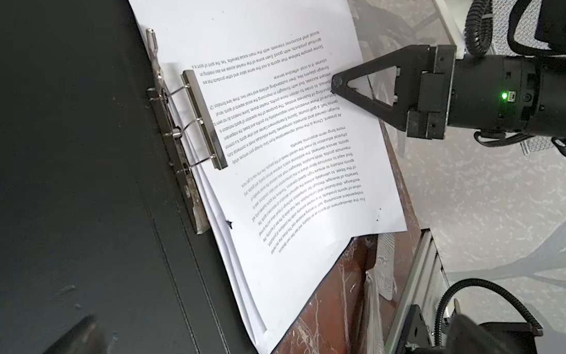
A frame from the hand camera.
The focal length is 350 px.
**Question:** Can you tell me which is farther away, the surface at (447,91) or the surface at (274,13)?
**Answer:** the surface at (274,13)

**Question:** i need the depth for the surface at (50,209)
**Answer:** 17.0 centimetres

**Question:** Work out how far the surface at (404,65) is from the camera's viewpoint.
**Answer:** 27.6 centimetres

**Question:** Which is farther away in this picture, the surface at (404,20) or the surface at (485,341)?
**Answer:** the surface at (404,20)

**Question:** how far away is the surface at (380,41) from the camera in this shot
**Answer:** 65.9 centimetres

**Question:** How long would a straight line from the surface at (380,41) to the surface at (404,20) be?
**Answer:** 5.4 centimetres

